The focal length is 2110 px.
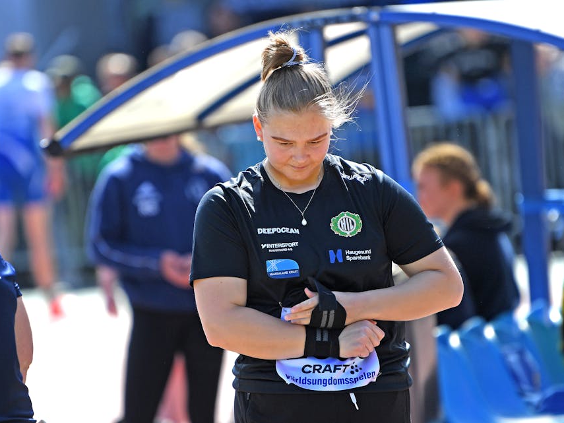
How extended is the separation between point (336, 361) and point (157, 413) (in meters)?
5.20

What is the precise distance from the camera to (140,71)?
29116 mm

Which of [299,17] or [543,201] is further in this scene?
[543,201]

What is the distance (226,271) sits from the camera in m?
5.55

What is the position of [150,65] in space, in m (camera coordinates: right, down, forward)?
(-1.67, -1.85, 26.68)

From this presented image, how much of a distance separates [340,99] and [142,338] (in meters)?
4.75

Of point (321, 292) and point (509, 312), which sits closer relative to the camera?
point (321, 292)

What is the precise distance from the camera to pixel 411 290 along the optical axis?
5682mm

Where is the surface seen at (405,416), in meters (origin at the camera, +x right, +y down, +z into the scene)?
(0.35, 0.57, 5.92)

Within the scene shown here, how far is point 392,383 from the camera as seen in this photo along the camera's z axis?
5.80m

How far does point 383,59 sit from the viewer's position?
8.92m

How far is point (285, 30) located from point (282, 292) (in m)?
2.99

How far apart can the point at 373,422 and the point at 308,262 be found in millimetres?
507

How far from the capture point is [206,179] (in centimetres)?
1102

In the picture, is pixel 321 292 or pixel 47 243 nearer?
pixel 321 292

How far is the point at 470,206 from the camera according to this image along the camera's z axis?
12418 mm

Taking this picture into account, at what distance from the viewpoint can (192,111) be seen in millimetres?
11111

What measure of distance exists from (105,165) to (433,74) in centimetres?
776

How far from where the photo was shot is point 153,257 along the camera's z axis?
10580mm

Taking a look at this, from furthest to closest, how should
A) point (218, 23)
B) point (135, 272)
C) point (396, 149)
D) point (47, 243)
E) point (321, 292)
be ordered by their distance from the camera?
point (218, 23) > point (47, 243) > point (135, 272) > point (396, 149) > point (321, 292)

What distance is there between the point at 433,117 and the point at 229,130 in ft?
7.88

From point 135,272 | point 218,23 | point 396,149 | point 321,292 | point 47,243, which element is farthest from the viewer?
point 218,23

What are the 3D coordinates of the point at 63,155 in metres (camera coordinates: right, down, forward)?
(-1.00, -0.26, 9.63)
